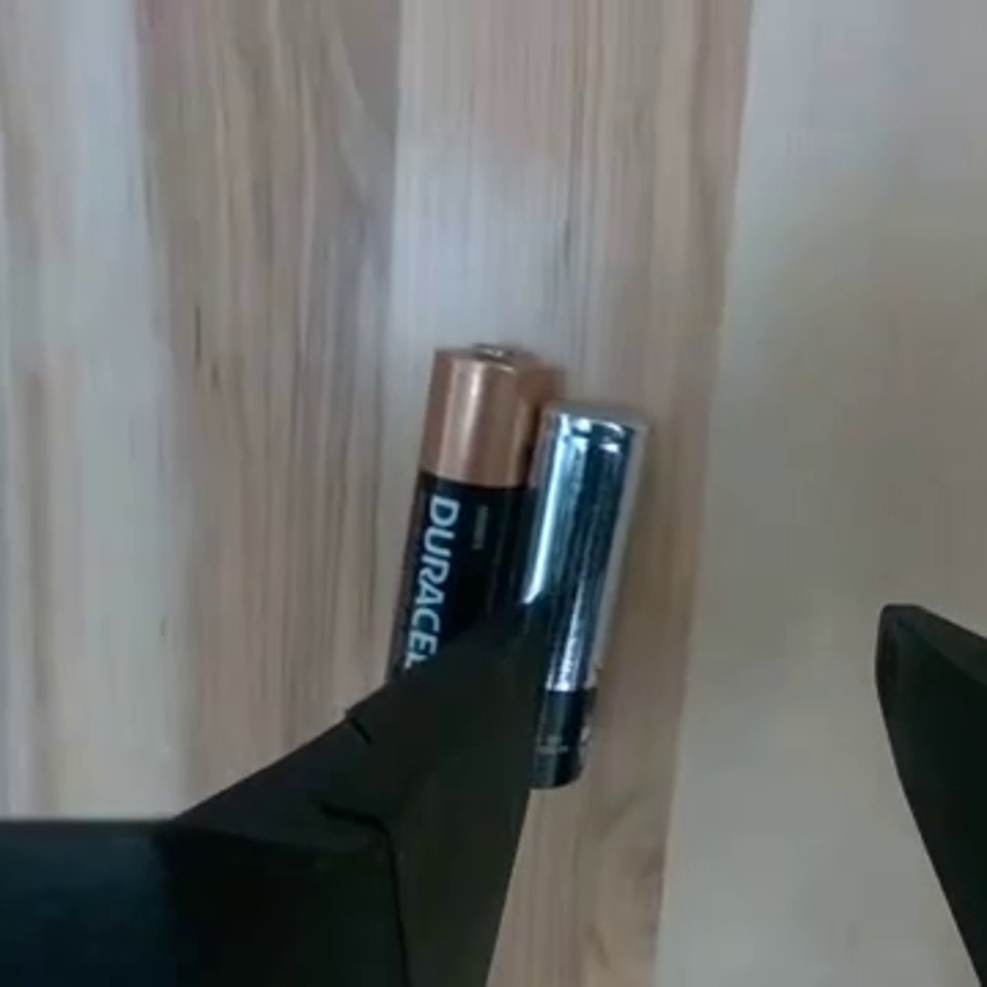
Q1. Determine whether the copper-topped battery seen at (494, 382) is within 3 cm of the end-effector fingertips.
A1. no

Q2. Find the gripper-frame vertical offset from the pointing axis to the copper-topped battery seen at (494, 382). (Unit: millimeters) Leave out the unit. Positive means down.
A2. -32

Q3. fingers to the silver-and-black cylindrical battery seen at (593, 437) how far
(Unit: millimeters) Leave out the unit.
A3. 30

